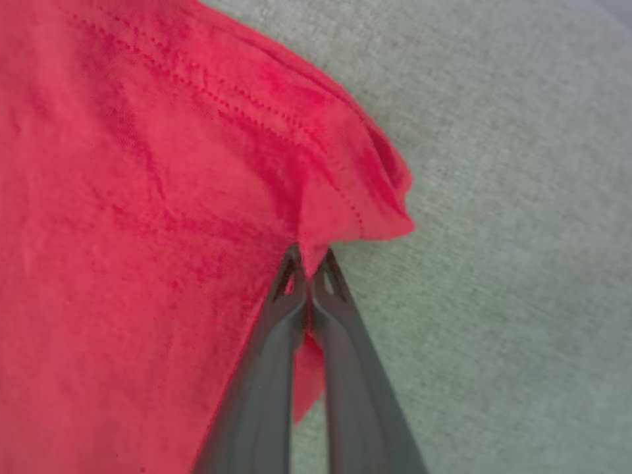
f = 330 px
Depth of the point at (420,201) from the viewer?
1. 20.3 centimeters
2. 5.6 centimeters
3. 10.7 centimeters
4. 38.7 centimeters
3. 10.7 centimeters
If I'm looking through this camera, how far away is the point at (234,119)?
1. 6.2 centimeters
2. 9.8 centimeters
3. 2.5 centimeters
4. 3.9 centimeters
2. 9.8 centimeters
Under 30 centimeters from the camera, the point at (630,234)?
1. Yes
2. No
1. Yes
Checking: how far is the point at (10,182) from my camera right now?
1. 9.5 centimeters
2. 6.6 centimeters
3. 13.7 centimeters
1. 9.5 centimeters
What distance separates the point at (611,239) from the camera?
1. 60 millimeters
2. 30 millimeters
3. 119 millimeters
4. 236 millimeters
3. 119 millimeters
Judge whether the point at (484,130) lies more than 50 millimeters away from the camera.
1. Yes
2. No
1. Yes
